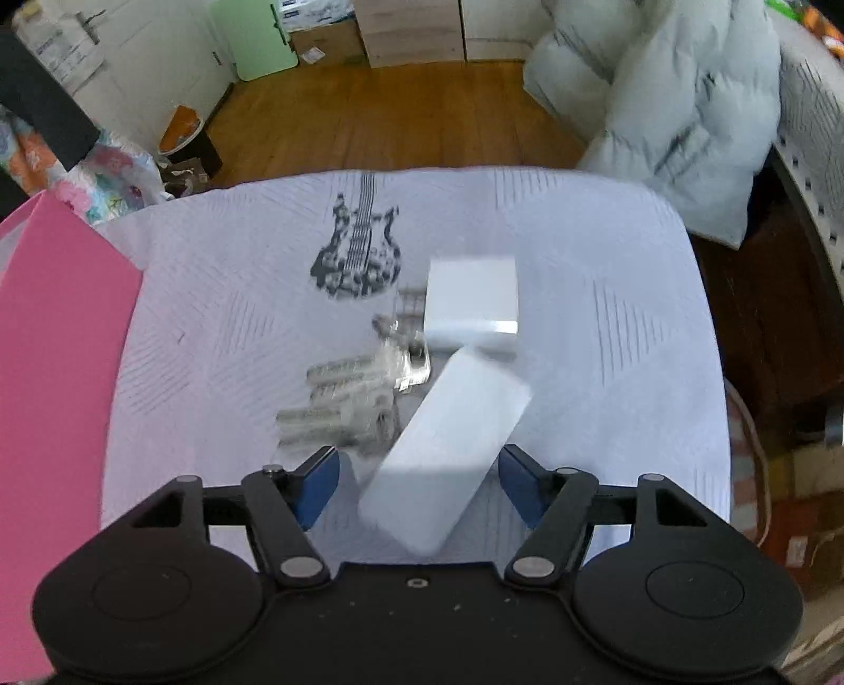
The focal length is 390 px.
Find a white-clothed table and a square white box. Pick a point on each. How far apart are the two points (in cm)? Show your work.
White-clothed table: pixel (607, 295), depth: about 17.9 cm
Square white box: pixel (472, 301), depth: about 16.4 cm
Difference in the image plane: about 7.2 cm
Depth difference = 17.9 - 16.4 = 1.5 cm
Distance = sqrt(difference in the image plane^2 + depth difference^2) = sqrt(7.2^2 + 1.5^2) = 7.4 cm
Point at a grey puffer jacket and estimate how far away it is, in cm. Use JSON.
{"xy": [681, 100], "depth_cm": 35.5}
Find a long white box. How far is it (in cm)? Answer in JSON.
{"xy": [449, 448], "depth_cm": 13.8}
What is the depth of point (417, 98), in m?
1.337
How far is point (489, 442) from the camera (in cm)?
13.8
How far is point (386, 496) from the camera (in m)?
0.133
